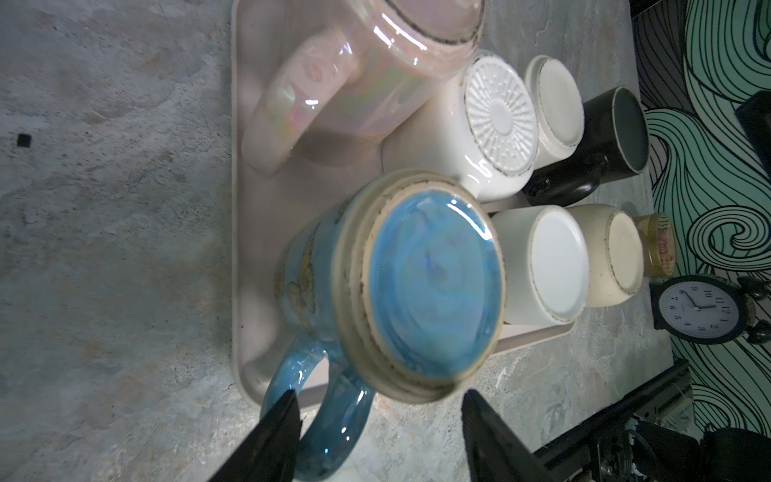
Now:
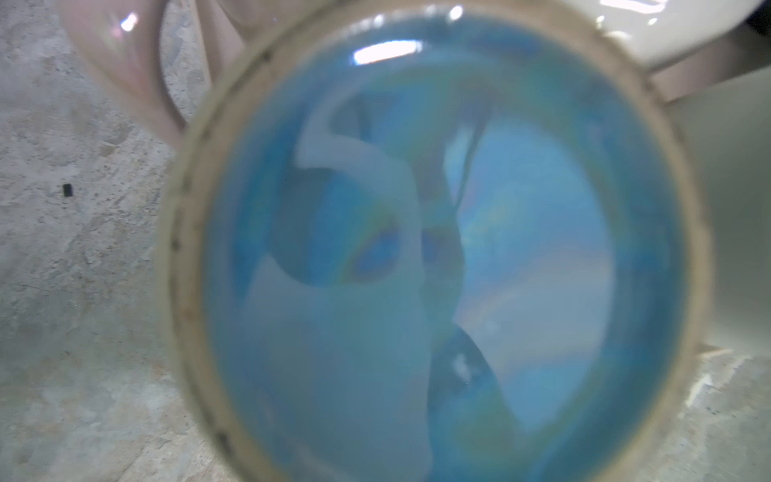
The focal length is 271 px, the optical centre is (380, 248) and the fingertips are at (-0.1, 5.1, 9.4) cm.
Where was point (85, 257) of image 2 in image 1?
[24, 215]
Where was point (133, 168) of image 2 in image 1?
[122, 144]
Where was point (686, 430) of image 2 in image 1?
[495, 403]
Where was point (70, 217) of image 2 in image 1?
[17, 168]
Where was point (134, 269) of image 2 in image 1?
[91, 240]
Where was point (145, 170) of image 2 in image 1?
[135, 150]
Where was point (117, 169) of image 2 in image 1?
[101, 139]
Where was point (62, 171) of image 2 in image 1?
[23, 120]
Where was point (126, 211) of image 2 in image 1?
[100, 181]
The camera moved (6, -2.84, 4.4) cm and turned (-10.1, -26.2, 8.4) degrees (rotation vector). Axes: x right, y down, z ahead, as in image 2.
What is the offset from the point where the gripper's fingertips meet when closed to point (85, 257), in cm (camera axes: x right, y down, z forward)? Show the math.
Same point in image 1: (24, 215)
Lens distortion: small
With the camera's turn undone = (24, 215) rotated by (10.1, 26.2, -8.4) degrees = (238, 213)
Disparity in x = 238 − 85 = 153 px
Pixels from centre = 238 − 380 = -142 px
Depth = (focal length × move right − pixels from centre × move ahead) / disparity = (271 × 6 − (-142) × 4.4) / 153 = (1626 − (-624.8)) / 153 = 2250.8 / 153 = 14.7 cm
Right of the camera = (x − centre x) × depth / focal length = (85 − 380) × 14.7 / 271 = -16.0 cm
Down from the camera = (y − centre y) × depth / focal length = (257 − 248) × 14.7 / 271 = 0.5 cm
Offset = (right, down, depth) − fingertips = (-16.0, 0.5, 14.7) − (-0.1, 5.1, 9.4) = (-15.9, -4.6, 5.3) cm
Between the fingers? no
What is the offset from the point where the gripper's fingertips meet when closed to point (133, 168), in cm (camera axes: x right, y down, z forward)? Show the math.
Same point in image 1: (122, 144)
Lens distortion: small
With the camera's turn undone = (122, 144) rotated by (10.1, 26.2, -8.4) degrees = (275, 145)
Disparity in x = 275 − 133 = 142 px
Pixels from centre = 275 − 380 = -105 px
Depth = (focal length × move right − pixels from centre × move ahead) / disparity = (271 × 6 − (-105) × 4.4) / 142 = (1626 − (-462)) / 142 = 2088 / 142 = 14.7 cm
Right of the camera ≈ -13.4 cm
Down from the camera ≈ -4.1 cm
Offset = (right, down, depth) − fingertips = (-13.4, -4.1, 14.7) − (-0.1, 5.1, 9.4) = (-13.3, -9.2, 5.3) cm
Between the fingers? no
